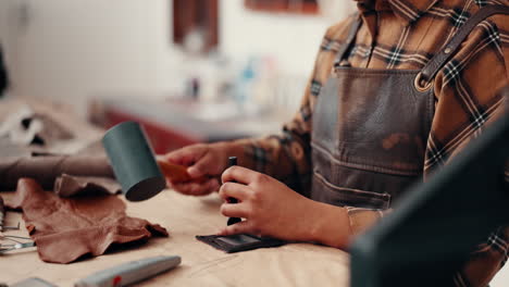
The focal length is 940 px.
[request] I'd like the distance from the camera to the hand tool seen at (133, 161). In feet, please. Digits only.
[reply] 4.0
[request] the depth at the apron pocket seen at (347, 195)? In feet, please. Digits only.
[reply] 4.1
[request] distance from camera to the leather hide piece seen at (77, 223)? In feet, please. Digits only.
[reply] 3.9
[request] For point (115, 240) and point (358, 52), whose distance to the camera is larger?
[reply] point (358, 52)
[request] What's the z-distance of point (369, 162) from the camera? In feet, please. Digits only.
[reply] 4.0
